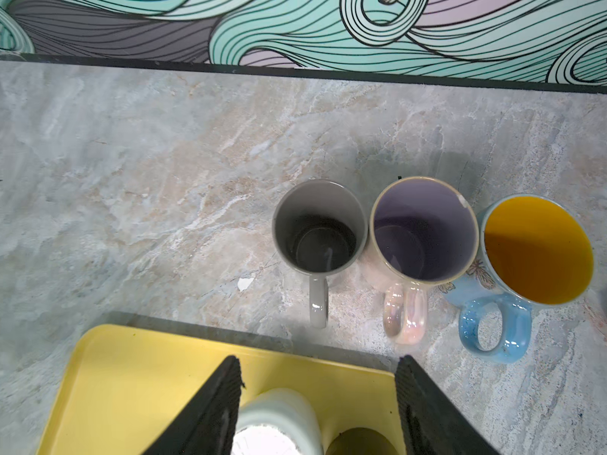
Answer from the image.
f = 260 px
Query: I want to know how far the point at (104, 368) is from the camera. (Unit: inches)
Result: It's roughly 12.0 inches from the lens.
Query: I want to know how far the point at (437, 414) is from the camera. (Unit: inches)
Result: It's roughly 2.5 inches from the lens.
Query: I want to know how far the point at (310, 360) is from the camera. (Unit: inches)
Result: It's roughly 11.1 inches from the lens.
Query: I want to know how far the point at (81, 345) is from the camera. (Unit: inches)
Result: It's roughly 12.1 inches from the lens.
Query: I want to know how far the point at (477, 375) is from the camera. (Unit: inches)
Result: It's roughly 10.5 inches from the lens.
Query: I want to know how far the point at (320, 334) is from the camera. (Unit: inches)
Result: It's roughly 11.6 inches from the lens.
